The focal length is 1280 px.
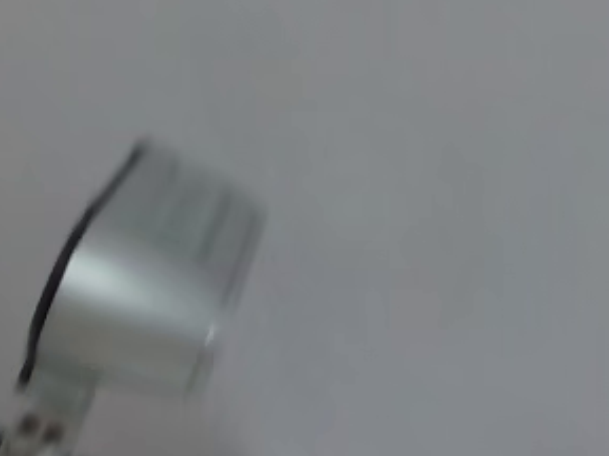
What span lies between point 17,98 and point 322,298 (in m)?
0.25

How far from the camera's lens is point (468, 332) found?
0.62m

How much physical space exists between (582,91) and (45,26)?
14.70 inches

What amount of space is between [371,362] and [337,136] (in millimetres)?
139

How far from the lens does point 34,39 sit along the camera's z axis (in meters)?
0.77

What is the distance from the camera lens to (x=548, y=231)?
1.809 ft

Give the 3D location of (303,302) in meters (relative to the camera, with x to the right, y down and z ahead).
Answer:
(-0.001, 0.042, 0.714)

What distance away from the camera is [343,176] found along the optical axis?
0.64 metres

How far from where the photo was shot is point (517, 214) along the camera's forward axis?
561mm

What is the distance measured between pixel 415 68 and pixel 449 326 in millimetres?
140

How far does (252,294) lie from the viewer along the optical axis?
0.74 m

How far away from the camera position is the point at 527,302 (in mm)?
583

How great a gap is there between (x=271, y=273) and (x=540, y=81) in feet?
0.83

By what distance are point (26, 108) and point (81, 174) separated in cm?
5.4

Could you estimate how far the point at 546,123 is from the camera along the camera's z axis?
52.3cm

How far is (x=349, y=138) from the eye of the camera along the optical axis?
0.62 m

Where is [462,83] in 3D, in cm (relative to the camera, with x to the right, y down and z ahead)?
(6.8, -6.3, 54.8)

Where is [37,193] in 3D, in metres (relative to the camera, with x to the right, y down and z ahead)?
(-0.176, -0.023, 0.853)
